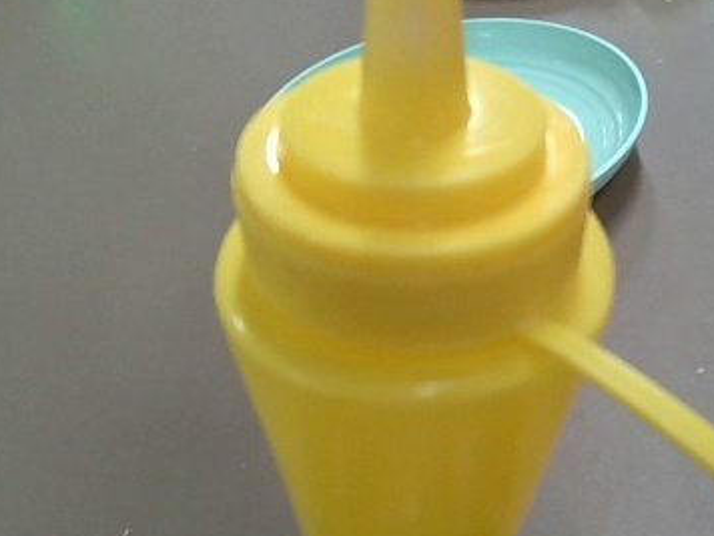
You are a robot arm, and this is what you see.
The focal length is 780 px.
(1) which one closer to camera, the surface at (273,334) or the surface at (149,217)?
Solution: the surface at (273,334)
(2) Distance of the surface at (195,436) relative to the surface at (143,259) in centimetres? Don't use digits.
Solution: twelve centimetres
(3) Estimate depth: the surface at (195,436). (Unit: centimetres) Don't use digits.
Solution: thirty centimetres
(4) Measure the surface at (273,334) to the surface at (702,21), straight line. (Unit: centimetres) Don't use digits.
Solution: forty-seven centimetres
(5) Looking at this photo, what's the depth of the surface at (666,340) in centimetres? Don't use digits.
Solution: twenty-eight centimetres
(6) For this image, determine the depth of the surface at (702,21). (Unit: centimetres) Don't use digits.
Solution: forty-six centimetres
